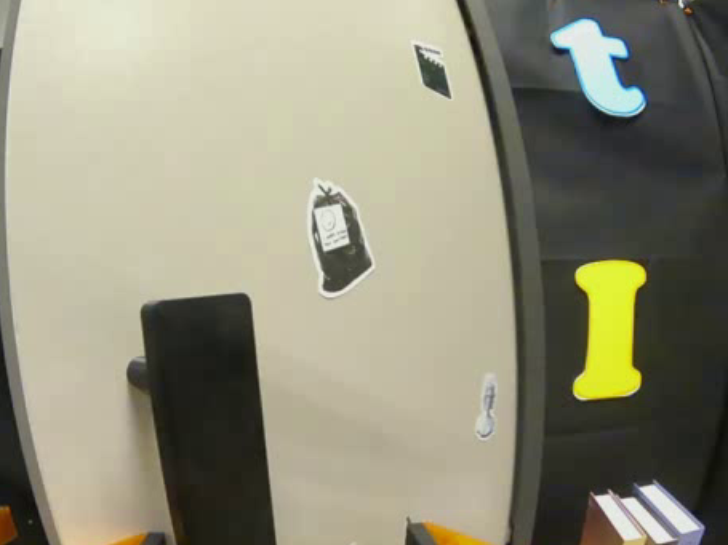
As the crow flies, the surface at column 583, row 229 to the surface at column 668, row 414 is 45.7 centimetres.
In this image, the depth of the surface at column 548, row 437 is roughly 89.0 centimetres.
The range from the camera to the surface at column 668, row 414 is 87.8 centimetres.
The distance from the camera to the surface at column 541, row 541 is 88.2 centimetres.
